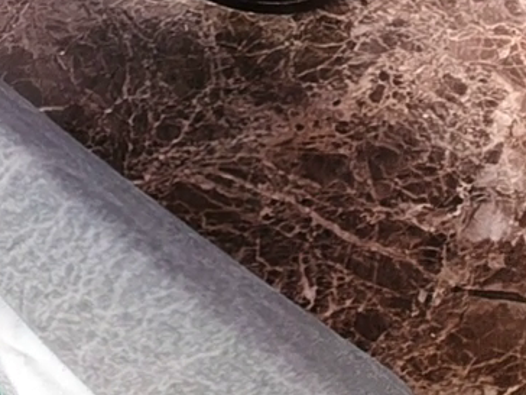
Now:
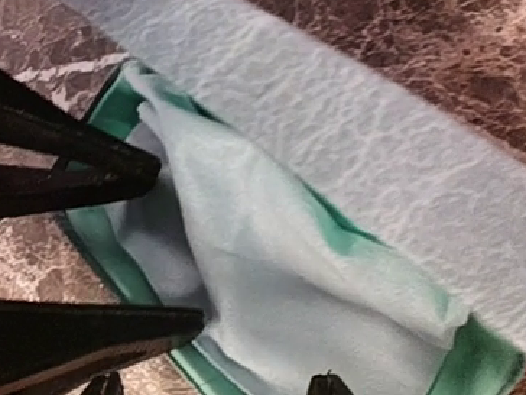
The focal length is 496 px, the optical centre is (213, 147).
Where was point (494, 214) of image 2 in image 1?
out of view
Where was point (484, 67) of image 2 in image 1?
[318, 144]
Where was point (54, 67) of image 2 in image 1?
out of view
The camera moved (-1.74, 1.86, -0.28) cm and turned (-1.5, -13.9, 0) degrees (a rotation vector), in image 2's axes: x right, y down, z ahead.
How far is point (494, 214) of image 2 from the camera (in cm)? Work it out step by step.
In image 1: out of view, so can't triangulate
Depth ≈ 4.7 cm
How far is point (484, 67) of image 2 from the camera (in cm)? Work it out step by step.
In image 1: (318, 144)
Lens distortion: too large to triangulate
Depth ≈ 12.7 cm
